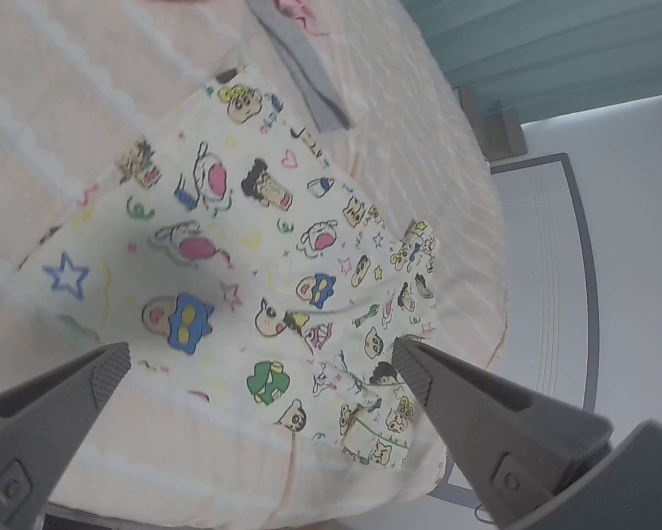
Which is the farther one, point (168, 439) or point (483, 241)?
point (483, 241)

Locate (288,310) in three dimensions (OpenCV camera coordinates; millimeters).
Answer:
(-41, 46, 281)

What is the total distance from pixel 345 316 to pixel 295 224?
13.4cm

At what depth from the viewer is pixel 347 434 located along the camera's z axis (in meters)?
0.373

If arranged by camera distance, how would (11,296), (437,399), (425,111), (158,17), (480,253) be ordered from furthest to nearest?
(480,253)
(425,111)
(158,17)
(11,296)
(437,399)

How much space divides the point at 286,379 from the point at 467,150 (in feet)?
3.230

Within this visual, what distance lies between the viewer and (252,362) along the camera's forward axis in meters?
0.248

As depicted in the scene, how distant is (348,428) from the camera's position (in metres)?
0.376

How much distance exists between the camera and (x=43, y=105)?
0.349 feet

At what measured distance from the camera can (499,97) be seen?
1.368 meters

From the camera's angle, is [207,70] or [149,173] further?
[207,70]

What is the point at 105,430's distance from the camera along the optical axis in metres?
0.155

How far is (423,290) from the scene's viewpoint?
56.7 centimetres

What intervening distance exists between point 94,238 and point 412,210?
54.1 centimetres

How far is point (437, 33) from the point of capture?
107.1cm

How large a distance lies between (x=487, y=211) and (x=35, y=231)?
3.504 ft

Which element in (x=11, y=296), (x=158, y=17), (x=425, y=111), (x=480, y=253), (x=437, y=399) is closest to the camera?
(x=437, y=399)

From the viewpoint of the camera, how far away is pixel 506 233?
3.964 ft

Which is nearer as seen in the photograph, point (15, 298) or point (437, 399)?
point (437, 399)

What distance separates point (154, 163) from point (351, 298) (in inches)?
11.00

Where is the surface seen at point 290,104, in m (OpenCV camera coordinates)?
(-0.043, -0.192, 0.300)

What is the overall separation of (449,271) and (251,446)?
0.601 m

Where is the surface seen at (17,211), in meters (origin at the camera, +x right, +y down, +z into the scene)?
(-0.196, -0.024, 0.105)
